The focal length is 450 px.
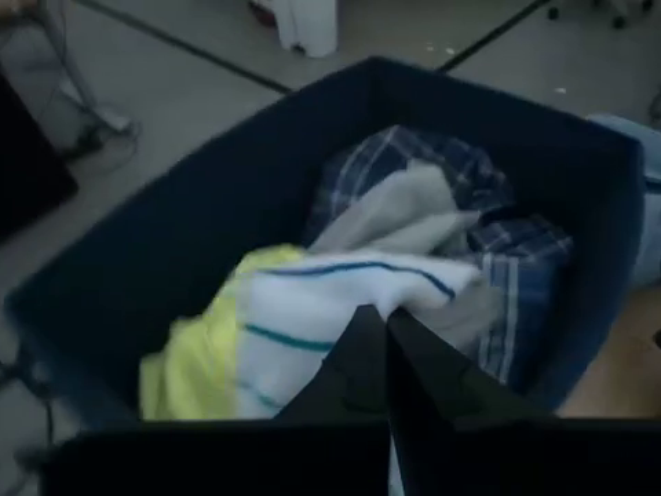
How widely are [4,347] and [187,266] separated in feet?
5.16

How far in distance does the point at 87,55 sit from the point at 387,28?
2.00 meters

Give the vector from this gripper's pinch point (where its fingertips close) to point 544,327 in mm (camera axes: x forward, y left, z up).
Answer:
(192, -134, -35)

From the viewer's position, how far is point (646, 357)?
478 mm

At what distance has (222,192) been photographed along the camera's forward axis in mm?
376

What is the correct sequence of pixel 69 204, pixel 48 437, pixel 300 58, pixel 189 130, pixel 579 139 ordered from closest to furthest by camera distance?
pixel 579 139
pixel 48 437
pixel 69 204
pixel 189 130
pixel 300 58

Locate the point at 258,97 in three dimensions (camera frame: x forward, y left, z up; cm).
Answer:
(251.0, 40.0, 84.1)

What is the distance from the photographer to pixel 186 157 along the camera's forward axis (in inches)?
13.62

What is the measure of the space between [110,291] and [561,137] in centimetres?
37.1

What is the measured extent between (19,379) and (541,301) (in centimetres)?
169.5

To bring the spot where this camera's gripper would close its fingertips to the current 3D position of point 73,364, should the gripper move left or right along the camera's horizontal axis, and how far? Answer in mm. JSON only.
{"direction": "left", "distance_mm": 177}

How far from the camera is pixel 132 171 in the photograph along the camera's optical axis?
2.13 m

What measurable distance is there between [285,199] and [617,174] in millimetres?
286

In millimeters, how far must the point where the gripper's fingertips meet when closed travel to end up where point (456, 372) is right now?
39

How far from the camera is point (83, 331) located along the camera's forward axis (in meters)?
0.30

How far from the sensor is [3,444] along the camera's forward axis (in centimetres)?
134.3

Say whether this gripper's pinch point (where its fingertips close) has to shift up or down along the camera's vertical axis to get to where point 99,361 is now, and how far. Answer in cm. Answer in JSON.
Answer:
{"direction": "down", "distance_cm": 6.0}

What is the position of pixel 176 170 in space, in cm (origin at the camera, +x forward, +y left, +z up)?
(34.1, 11.5, 5.9)

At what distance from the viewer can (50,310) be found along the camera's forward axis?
0.944 feet

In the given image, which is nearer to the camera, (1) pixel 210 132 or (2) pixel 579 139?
(2) pixel 579 139

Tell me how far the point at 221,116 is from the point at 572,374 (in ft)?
7.91

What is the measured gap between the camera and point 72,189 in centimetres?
197.7

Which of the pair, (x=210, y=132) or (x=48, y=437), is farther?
(x=210, y=132)

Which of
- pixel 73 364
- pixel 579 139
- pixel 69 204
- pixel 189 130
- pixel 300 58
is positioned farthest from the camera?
pixel 300 58

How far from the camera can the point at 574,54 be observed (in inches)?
100.81

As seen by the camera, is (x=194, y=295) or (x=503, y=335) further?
(x=194, y=295)

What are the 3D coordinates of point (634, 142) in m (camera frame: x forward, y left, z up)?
(0.328, -0.232, 0.080)
